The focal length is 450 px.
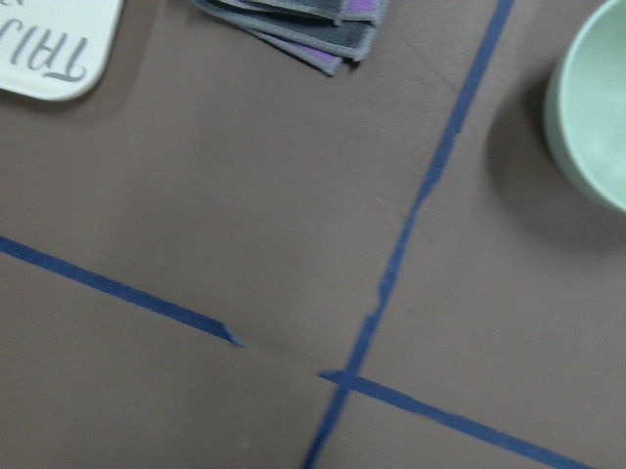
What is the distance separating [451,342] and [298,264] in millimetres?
108

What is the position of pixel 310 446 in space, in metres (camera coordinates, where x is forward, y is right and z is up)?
(0.286, -0.002, -0.136)

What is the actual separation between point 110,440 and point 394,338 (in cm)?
19.2

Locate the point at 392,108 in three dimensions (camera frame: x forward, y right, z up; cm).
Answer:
(28.6, 5.0, 7.9)

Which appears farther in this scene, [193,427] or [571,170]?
[193,427]

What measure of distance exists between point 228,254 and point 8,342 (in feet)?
0.490

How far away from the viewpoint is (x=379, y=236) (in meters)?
0.284

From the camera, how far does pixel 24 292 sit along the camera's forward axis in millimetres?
283

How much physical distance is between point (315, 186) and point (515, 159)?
128 mm

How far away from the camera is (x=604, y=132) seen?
28.4 cm

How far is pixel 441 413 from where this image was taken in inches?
11.29

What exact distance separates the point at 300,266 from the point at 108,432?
16.2cm

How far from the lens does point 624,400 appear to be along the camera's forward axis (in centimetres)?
28.3

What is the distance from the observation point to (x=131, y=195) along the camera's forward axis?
284mm

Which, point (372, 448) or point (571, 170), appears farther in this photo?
point (372, 448)

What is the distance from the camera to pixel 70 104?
288 mm

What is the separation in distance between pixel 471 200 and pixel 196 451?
23.6 cm

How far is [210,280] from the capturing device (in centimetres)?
28.5

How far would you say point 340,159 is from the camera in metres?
0.284

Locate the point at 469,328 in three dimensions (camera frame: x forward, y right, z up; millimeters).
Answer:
(285, 99, -61)
